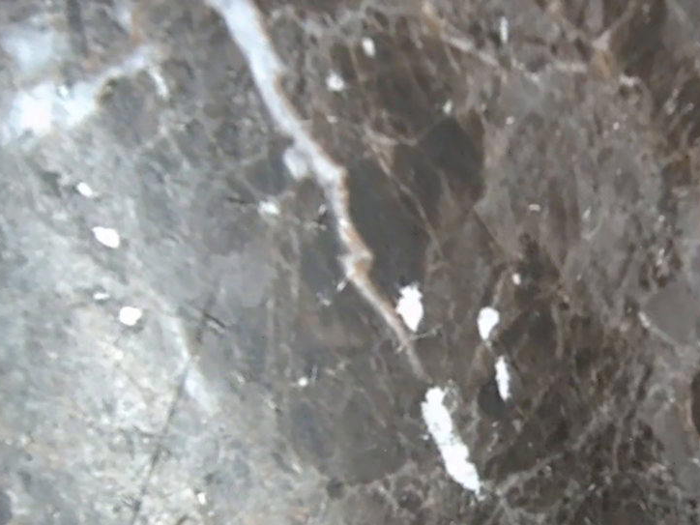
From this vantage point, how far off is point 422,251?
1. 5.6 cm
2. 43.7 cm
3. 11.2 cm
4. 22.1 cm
3
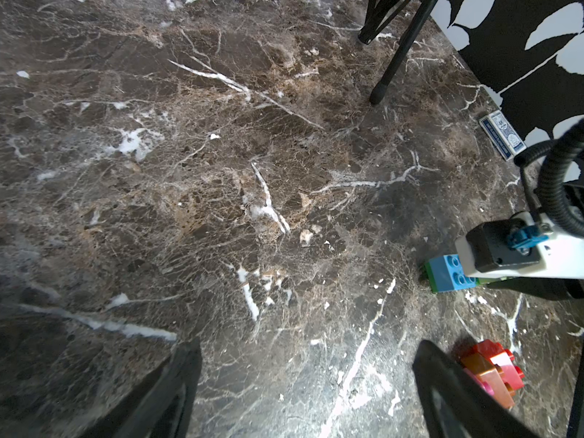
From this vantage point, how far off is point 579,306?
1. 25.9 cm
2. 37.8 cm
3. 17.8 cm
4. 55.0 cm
2
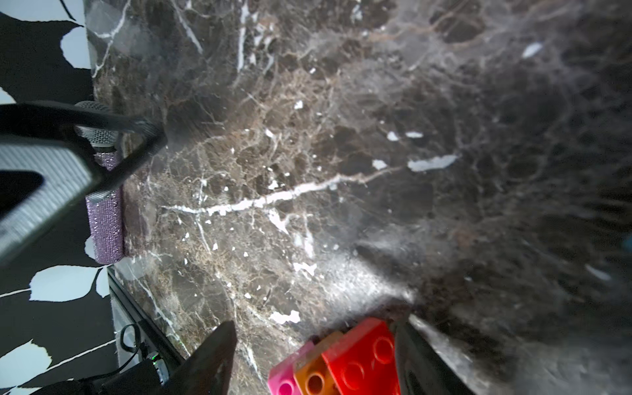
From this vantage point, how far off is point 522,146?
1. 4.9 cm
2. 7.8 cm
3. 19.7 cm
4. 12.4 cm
2
